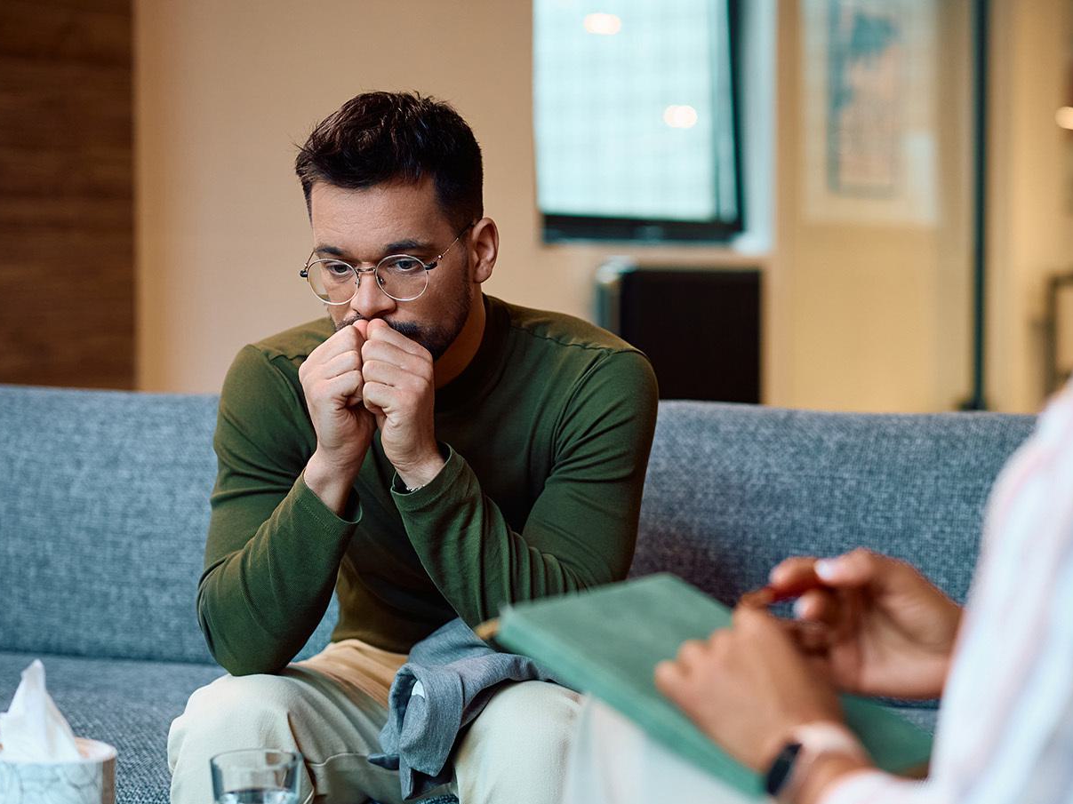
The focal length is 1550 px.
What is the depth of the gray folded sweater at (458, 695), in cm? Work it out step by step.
Edges: (402, 798), (538, 668)
Physical size ~ 18.6 cm
Apparent size = sqrt((538 - 402)**2 + (798 - 668)**2) = 188 px
Distance from the camera = focal length * physical size / apparent size = 1550 * 18.6 / 188 = 153.4 cm
